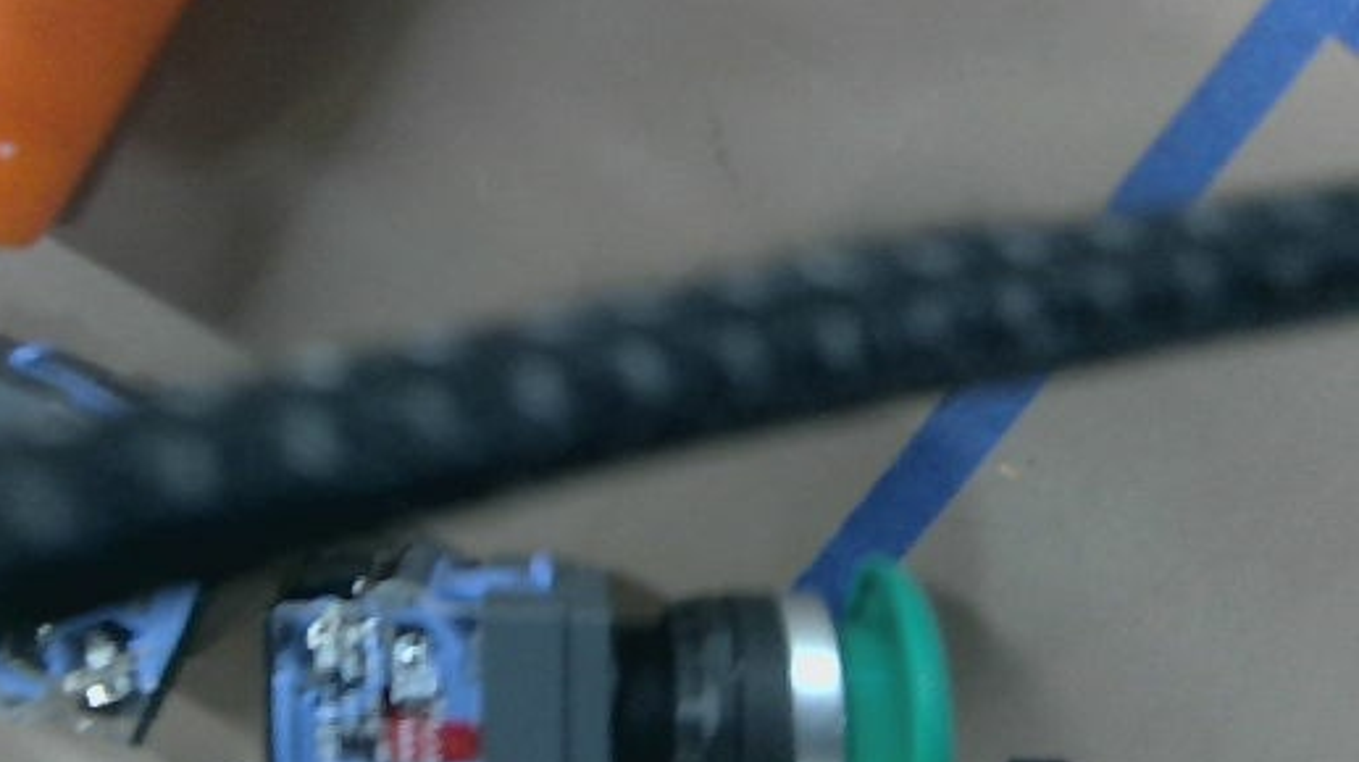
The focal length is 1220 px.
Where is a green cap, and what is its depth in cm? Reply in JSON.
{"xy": [900, 734], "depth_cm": 14.8}
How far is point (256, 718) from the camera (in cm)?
17.2
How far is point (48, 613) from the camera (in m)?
0.14
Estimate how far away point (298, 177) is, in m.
0.17
